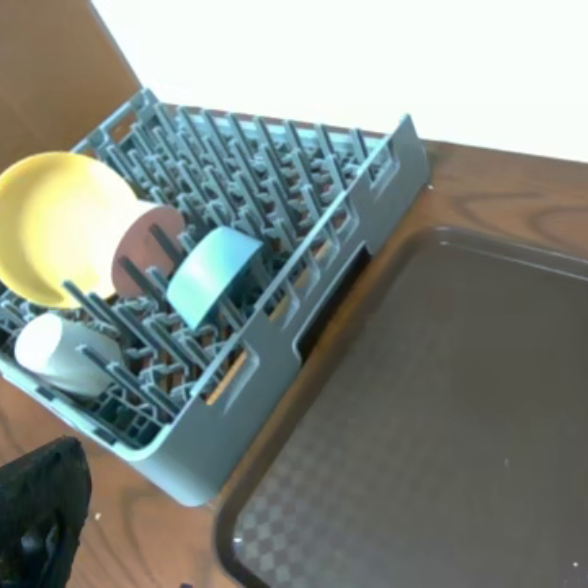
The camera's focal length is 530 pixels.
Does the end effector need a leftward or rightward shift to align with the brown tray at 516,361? From what I can see, right.
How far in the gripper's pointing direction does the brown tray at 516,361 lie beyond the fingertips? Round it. Still 34 centimeters.
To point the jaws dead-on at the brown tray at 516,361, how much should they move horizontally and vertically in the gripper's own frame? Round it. Shift 16 centimeters to the right and 19 centimeters down.
